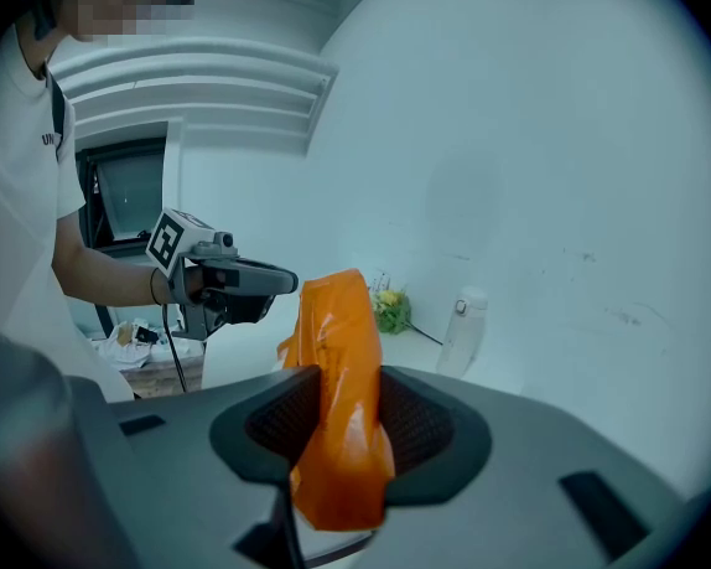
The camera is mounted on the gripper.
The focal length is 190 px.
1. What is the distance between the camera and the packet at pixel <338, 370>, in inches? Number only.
3.9
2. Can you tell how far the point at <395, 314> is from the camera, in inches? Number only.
21.2
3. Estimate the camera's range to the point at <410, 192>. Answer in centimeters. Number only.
51.2
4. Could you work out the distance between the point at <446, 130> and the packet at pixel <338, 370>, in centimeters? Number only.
57.1
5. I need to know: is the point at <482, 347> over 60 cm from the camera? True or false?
false
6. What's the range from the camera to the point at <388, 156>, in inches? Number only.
21.8
